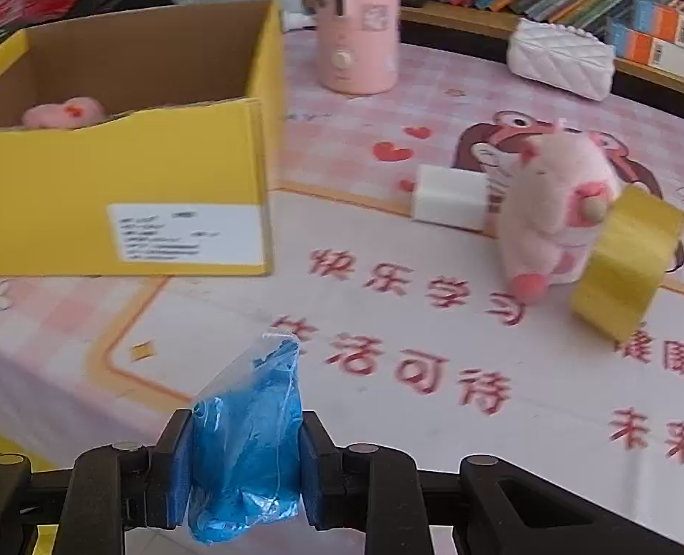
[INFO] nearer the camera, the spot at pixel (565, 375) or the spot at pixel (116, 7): The spot at pixel (565, 375)
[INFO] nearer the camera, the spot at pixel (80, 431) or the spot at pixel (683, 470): The spot at pixel (683, 470)
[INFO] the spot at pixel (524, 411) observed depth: 10.5 in
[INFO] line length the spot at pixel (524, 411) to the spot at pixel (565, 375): 1.5 in
